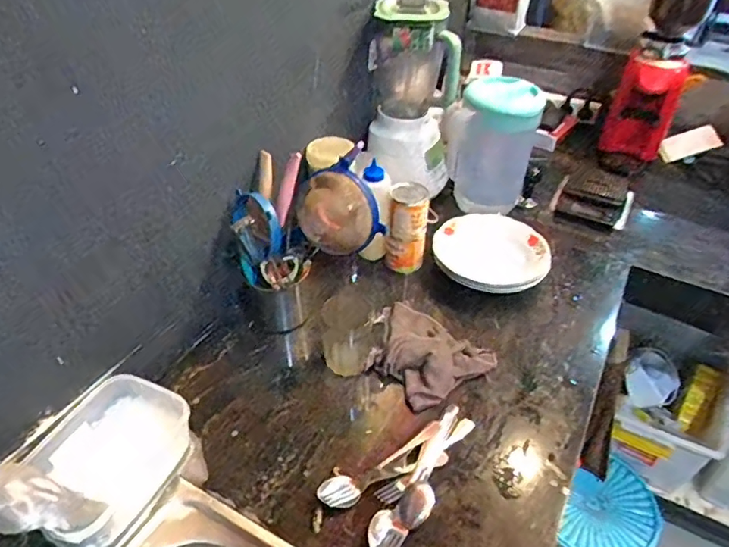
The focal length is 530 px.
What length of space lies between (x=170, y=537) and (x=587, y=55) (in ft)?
4.672

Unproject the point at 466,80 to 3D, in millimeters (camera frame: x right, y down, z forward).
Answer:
(261, -494, 1364)

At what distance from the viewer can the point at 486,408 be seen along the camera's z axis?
79.9cm

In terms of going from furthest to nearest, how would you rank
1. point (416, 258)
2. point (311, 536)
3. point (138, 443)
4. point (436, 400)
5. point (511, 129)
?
point (511, 129), point (416, 258), point (436, 400), point (138, 443), point (311, 536)

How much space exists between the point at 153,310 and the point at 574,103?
1.178 meters

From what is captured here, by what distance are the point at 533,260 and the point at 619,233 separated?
27.4 cm

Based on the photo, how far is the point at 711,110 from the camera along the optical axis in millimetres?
1557

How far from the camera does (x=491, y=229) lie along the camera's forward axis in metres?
1.032

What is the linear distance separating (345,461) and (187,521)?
0.689 ft

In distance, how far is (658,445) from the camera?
131.7 centimetres

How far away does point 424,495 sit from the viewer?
68.3 centimetres

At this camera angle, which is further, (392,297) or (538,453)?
(392,297)

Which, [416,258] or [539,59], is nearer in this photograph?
[416,258]

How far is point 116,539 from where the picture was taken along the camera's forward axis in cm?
63.8

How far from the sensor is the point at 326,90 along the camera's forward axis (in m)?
1.061

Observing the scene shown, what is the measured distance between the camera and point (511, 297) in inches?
37.87

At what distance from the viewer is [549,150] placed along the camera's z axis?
4.384ft

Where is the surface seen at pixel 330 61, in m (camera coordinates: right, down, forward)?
(-0.067, -0.411, 1.034)

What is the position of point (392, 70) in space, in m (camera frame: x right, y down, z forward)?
(0.054, -0.398, 1.046)

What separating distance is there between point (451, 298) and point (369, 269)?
0.546 ft

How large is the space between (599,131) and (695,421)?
0.801 meters

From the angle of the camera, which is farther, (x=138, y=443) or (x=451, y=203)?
(x=451, y=203)

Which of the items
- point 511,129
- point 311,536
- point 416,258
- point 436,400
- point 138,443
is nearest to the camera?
point 311,536
